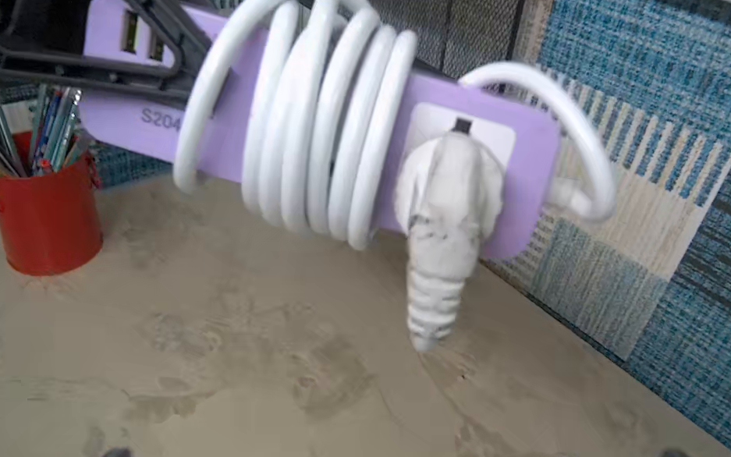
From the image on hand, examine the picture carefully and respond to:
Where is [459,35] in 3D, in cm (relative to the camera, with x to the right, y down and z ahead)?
(11.4, -21.9, 61.8)

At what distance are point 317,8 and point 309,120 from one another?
34 millimetres

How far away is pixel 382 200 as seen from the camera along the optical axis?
0.170m

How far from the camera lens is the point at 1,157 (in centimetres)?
54.6

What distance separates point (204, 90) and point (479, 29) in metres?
0.501

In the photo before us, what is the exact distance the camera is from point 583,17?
0.507 meters

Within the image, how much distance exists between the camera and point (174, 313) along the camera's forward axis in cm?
57.0

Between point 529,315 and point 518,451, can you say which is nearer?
point 518,451

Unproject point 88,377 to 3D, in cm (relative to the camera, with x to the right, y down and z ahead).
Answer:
(-24.9, 12.4, 50.3)

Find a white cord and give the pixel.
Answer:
(328, 117)

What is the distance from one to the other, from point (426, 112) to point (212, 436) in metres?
0.394

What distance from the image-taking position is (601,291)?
591 millimetres

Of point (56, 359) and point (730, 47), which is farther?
point (56, 359)

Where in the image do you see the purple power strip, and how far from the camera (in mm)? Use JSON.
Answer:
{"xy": [534, 146], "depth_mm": 163}

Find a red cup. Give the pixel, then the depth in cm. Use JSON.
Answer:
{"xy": [51, 221], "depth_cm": 55.9}

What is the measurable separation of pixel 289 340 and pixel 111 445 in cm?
17.4

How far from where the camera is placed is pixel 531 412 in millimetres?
522

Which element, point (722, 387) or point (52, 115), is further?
point (52, 115)

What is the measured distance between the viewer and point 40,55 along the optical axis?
0.164 meters

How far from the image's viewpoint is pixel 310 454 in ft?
1.535
